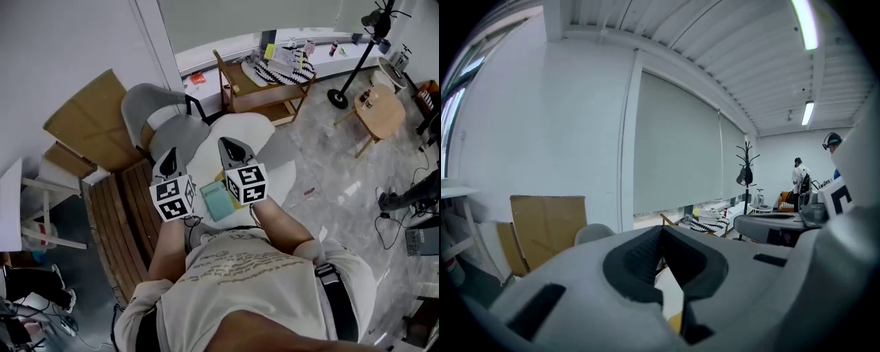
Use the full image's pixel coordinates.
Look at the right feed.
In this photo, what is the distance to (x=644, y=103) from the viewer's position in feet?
3.407

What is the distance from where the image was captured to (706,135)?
5.170 ft

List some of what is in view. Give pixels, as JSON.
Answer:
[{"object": "person", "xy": [799, 177]}]

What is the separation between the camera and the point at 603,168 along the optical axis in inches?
28.20

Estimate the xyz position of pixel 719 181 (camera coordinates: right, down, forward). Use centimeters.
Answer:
(108.7, 9.9, 178.0)

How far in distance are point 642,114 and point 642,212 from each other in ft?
3.519

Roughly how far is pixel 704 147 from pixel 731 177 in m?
1.111

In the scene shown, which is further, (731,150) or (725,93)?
(731,150)

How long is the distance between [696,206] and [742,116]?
2.636m

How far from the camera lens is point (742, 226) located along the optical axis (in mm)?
122

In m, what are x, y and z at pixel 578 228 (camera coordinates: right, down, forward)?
(-0.589, 0.378, 0.579)

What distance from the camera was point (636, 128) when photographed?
3.318 feet

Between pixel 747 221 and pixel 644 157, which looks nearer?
pixel 747 221

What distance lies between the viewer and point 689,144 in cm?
138.0

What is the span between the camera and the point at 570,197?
1.890 feet

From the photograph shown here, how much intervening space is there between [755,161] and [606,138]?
13.938 ft

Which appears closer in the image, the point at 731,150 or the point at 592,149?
the point at 592,149

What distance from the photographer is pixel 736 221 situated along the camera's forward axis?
0.451 ft
